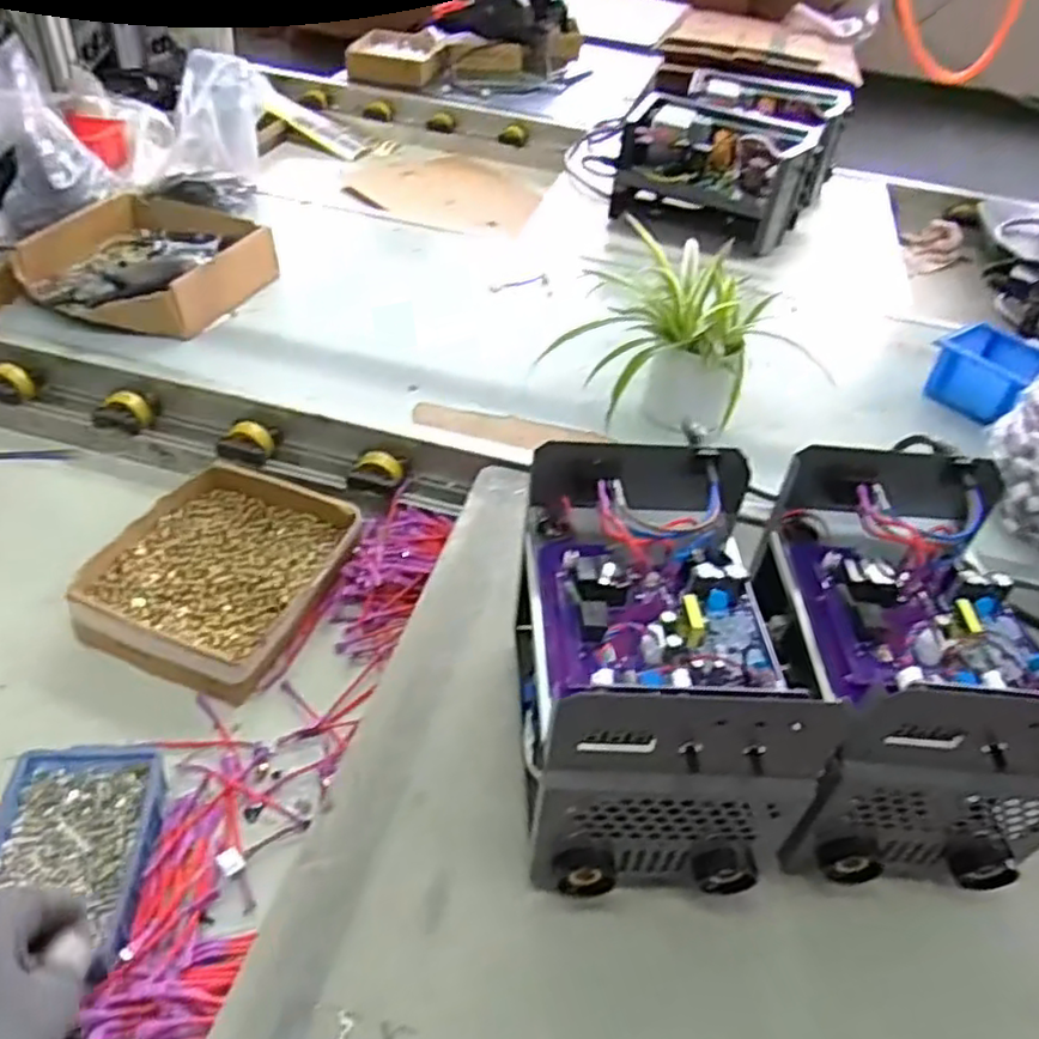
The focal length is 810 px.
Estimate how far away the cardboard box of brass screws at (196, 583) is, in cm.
75.3
